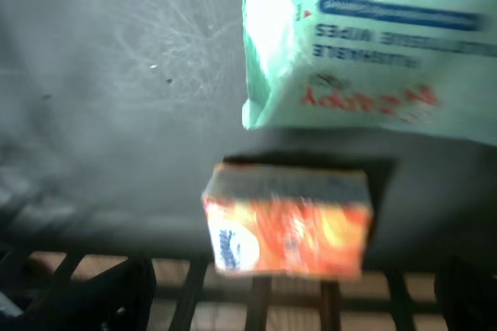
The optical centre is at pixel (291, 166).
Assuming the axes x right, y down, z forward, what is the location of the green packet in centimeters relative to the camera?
5.0, -3.1, 9.3
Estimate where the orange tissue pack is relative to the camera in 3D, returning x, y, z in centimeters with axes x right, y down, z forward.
-0.1, 2.1, 12.9
